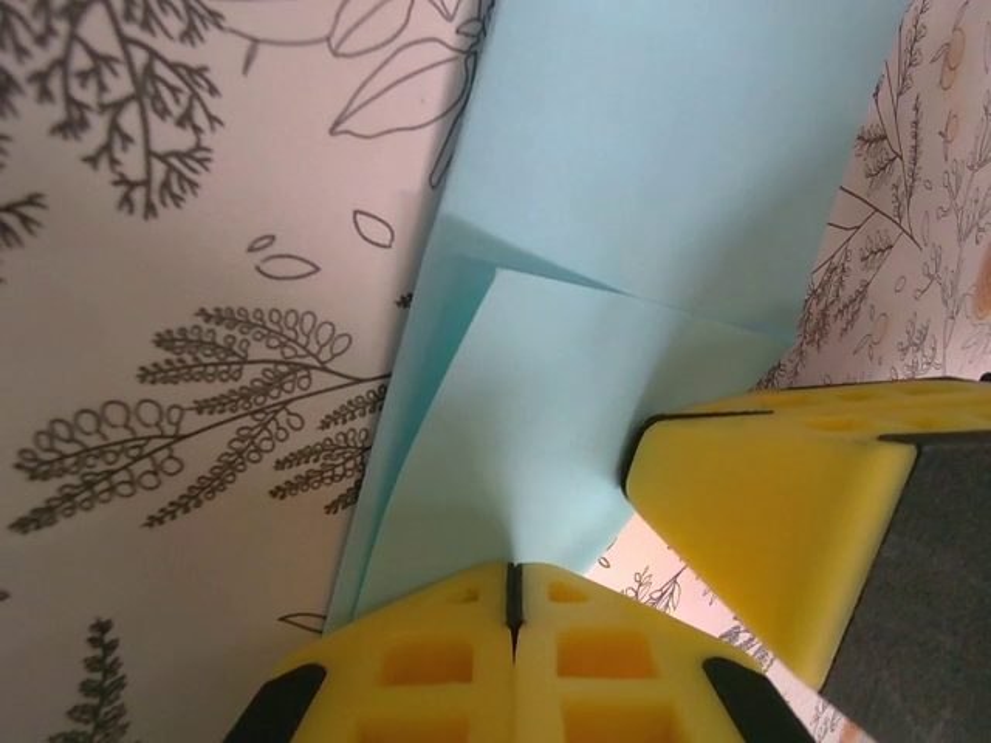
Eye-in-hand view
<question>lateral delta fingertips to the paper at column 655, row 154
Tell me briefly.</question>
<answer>Around 2.1 centimeters right.</answer>
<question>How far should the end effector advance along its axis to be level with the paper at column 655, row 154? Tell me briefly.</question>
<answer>Around 2.5 centimeters forward.</answer>
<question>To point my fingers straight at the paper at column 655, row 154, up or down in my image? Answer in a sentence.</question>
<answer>Shift up, then it points at the paper at column 655, row 154.</answer>
